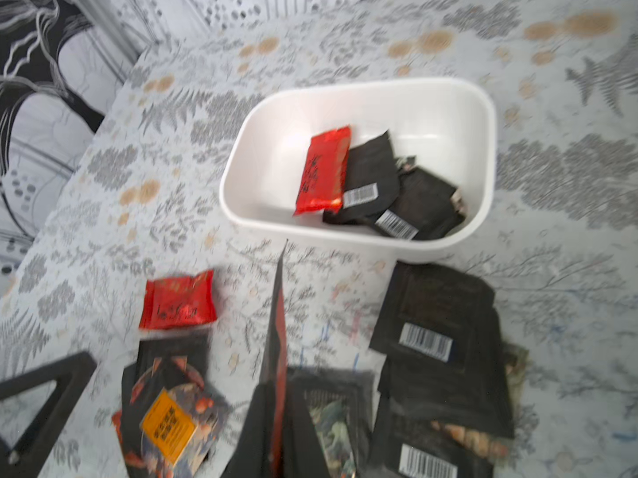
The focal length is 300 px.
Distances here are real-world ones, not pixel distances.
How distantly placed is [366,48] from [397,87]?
16.8cm

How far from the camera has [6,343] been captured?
1.254 feet

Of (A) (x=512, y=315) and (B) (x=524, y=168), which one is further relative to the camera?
(B) (x=524, y=168)

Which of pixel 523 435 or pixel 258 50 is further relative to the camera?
pixel 258 50

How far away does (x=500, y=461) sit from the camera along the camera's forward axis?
233 millimetres

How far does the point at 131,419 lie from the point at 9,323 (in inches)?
12.41

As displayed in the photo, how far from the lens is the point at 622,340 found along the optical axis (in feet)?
0.809

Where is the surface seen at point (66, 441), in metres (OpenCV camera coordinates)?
(-0.286, 0.214, 0.306)

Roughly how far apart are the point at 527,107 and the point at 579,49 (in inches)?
3.28

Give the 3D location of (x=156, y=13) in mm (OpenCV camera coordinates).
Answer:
(-338, -439, 563)

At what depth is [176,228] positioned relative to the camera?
0.388m

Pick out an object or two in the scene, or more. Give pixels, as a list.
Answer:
- edge-on tea bag [277, 314]

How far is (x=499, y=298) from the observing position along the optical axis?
273 millimetres

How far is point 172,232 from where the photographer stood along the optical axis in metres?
0.387

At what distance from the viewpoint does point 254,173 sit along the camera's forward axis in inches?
14.05

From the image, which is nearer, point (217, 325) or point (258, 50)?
point (217, 325)

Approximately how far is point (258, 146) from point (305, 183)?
0.080 meters

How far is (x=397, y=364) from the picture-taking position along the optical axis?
10.19 inches
